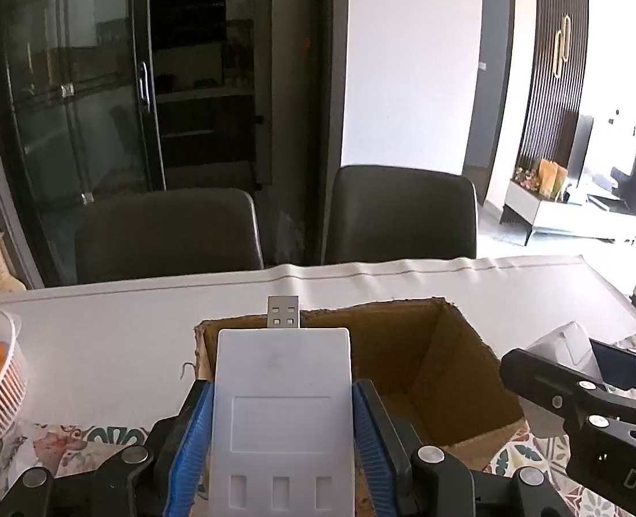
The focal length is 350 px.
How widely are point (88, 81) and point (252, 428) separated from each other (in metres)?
1.52

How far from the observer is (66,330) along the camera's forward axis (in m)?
0.44

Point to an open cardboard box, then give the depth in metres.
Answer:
(451, 368), 0.317 metres

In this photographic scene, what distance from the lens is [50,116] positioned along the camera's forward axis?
1.08 m

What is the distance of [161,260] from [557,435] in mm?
631

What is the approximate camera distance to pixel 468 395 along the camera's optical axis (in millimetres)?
288

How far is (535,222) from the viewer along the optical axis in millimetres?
2287

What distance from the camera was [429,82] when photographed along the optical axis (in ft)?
4.21

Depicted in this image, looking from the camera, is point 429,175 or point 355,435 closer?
point 355,435

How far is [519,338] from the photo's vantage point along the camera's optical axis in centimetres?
50.2

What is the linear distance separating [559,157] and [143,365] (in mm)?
3290

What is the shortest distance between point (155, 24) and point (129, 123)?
82.24 inches

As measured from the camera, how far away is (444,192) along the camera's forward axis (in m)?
0.82

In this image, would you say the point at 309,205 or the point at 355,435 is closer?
the point at 355,435

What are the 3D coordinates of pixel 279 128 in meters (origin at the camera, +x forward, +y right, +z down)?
(1.496, -0.162, -0.582)

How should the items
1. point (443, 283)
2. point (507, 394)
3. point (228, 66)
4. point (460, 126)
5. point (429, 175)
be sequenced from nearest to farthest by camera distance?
point (507, 394)
point (443, 283)
point (429, 175)
point (460, 126)
point (228, 66)

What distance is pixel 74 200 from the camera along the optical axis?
131.3 cm

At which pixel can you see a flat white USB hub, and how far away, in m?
(282, 426), 0.103 m

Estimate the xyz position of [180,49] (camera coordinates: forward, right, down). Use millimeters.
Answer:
(2619, -1168, -1938)
